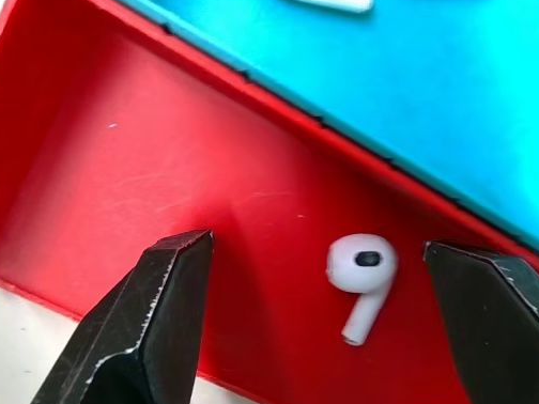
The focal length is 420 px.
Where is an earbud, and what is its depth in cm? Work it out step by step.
Location: (362, 281)
Endpoints: (362, 234), (362, 344)
Size in pixels = 344 - 234 = 110 px
Physical size ~ 3.0 cm
Distance = focal length * physical size / size in pixels = 420 * 3.0 / 110 = 11.5 cm
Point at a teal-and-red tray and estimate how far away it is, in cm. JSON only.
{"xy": [111, 158], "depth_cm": 10.4}
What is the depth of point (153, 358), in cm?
6.1
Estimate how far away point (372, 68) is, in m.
0.12
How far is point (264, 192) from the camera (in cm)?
10.9
